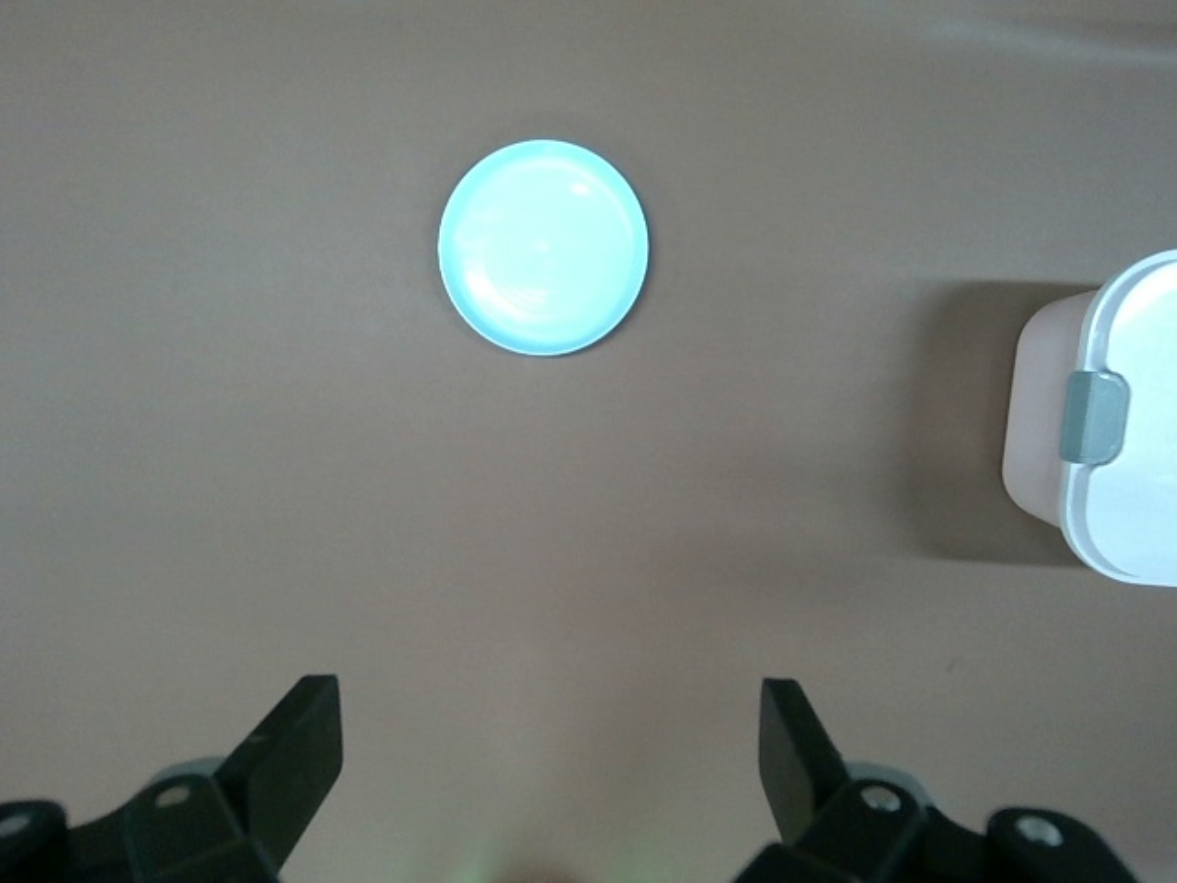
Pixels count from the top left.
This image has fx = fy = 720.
Prompt: The blue plate — how wide is it in reality?
A. 10.4 cm
B. 18.8 cm
Response: B

Prompt: Estimate how far from the lens the white lidded box is.
A. 50.3 cm
B. 23.0 cm
C. 110.0 cm
D. 240.7 cm
Response: A

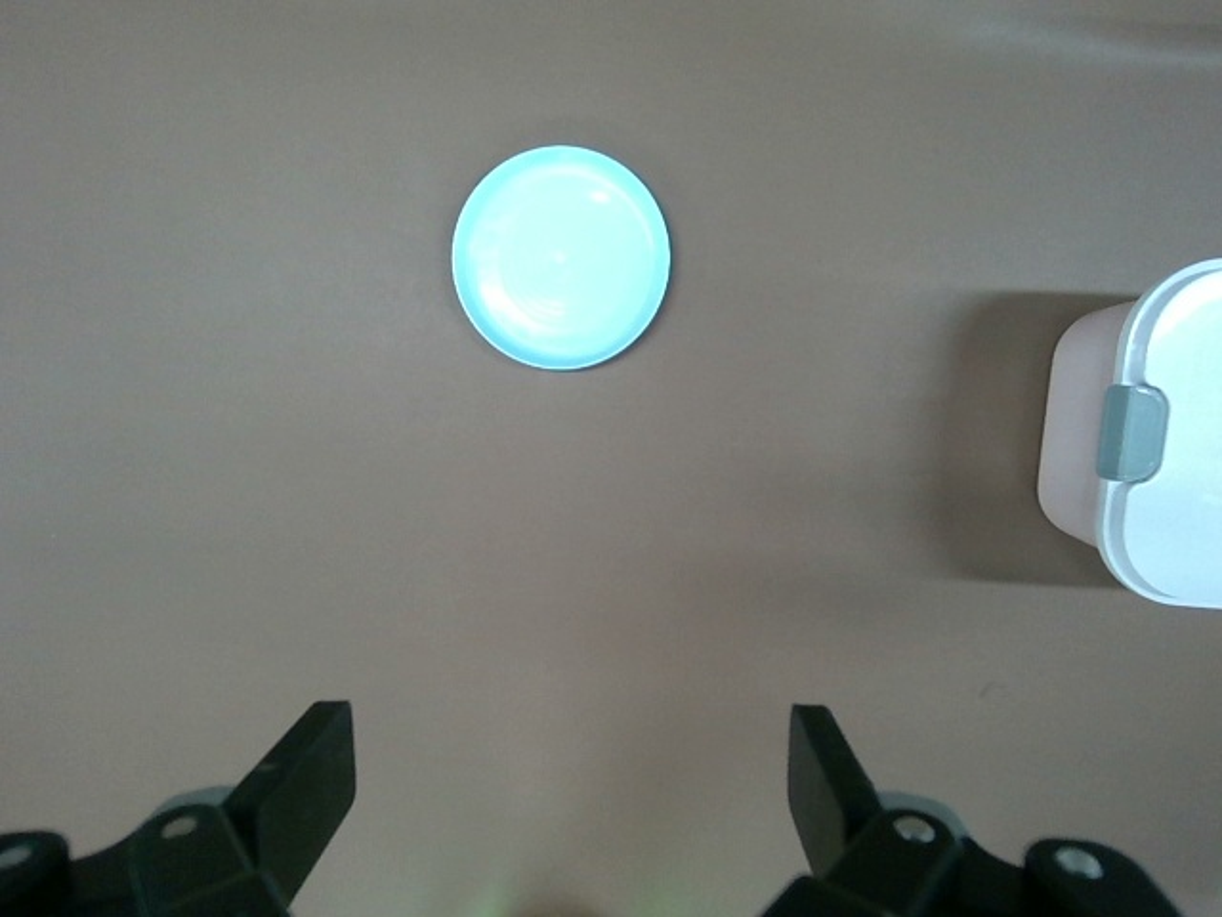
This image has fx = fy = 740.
Prompt: Estimate how far from the lens the blue plate is.
A. 134.2 cm
B. 30.2 cm
C. 282.9 cm
D. 63.6 cm
Response: D

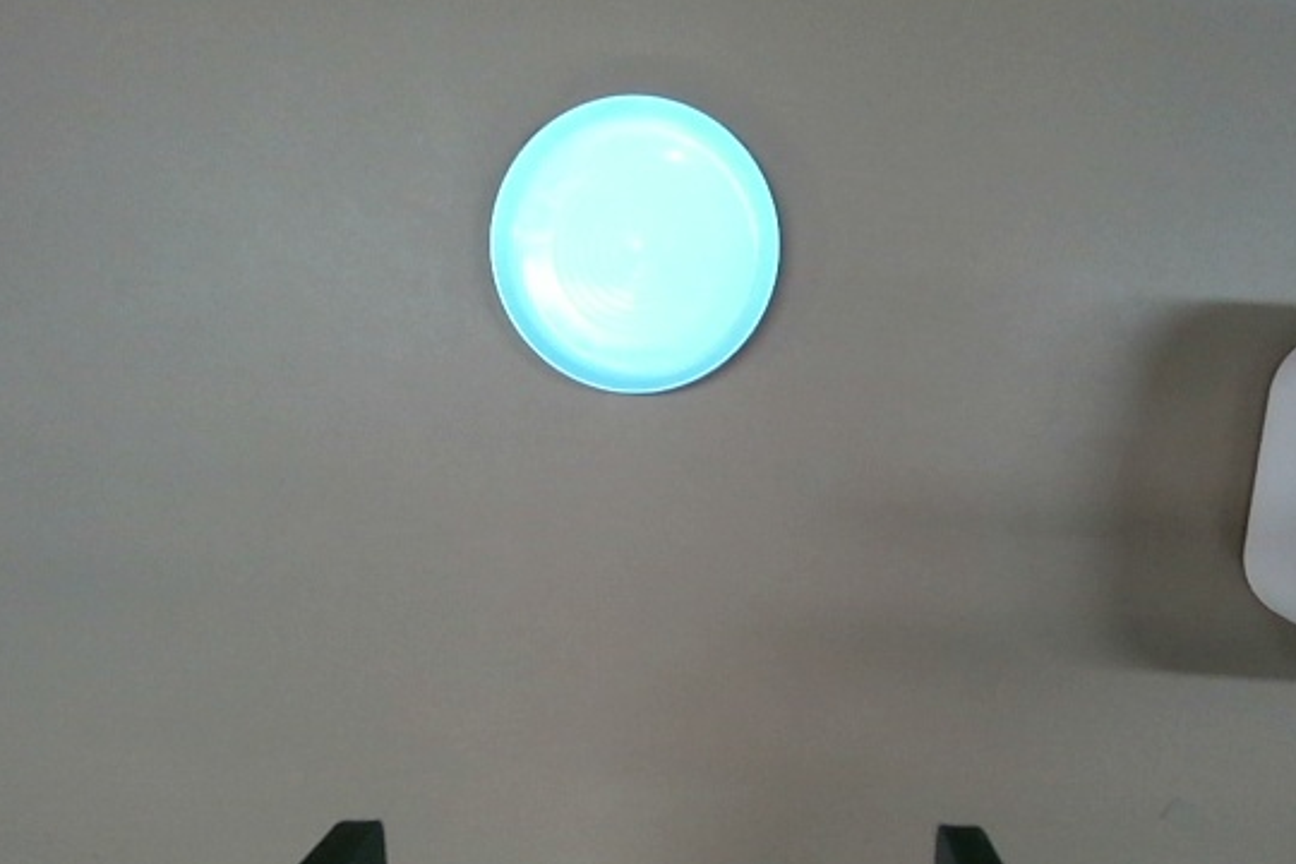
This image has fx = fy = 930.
Prompt: Estimate how far from the lens the blue plate is.
A. 60.4 cm
B. 18.3 cm
C. 33.2 cm
Response: A

